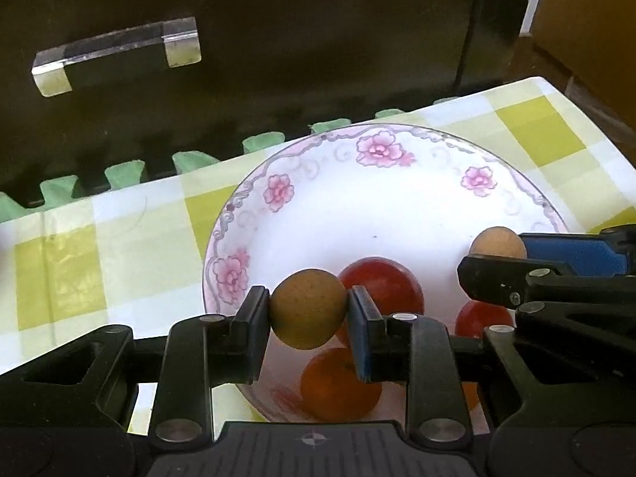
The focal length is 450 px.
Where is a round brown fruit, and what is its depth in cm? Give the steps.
Position in the image: (309, 304)
Endpoints: (307, 269), (307, 349)
Apparent span = 349 - 269 = 80 px
Actual span ~ 2.7 cm
Distance = focal length * actual span / apparent span = 450 * 2.7 / 80 = 15.2 cm
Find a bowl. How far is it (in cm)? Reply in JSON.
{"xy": [408, 194], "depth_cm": 25.3}
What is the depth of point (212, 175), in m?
0.27
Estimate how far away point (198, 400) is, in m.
0.07
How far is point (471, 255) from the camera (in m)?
0.17
